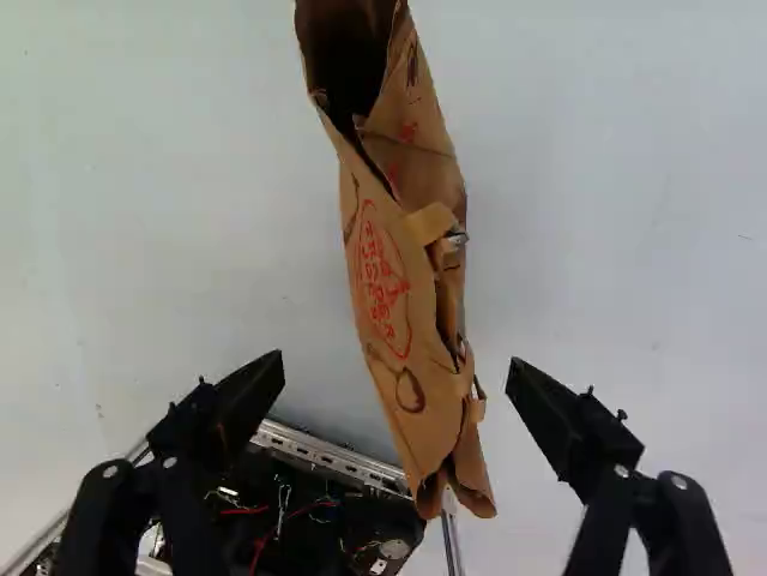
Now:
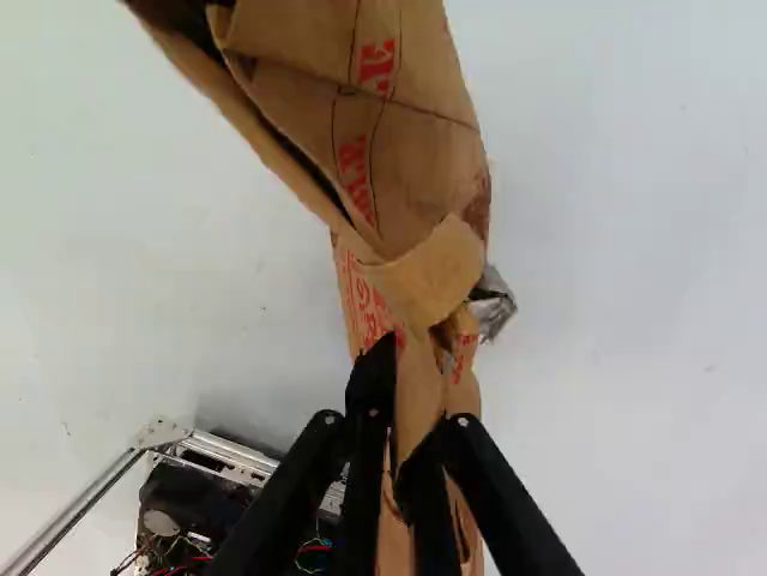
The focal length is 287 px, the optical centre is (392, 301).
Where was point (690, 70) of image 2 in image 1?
[621, 110]
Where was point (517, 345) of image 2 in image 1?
[494, 327]
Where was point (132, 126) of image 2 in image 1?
[184, 149]
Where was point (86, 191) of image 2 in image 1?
[140, 200]
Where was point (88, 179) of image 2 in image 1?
[142, 190]
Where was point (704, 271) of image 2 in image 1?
[641, 266]
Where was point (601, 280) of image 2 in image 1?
[558, 273]
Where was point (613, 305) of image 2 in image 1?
[569, 294]
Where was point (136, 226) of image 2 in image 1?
[181, 229]
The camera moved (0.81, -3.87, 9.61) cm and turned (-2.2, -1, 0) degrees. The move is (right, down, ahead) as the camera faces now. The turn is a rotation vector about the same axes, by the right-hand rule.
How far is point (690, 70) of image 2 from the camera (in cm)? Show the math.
Match in image 1: (621, 110)
Lens distortion: too large to triangulate
Estimated depth: about 31.7 cm
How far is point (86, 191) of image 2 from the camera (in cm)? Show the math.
Match in image 1: (140, 200)
Lens distortion: too large to triangulate
Estimated depth: about 40.5 cm
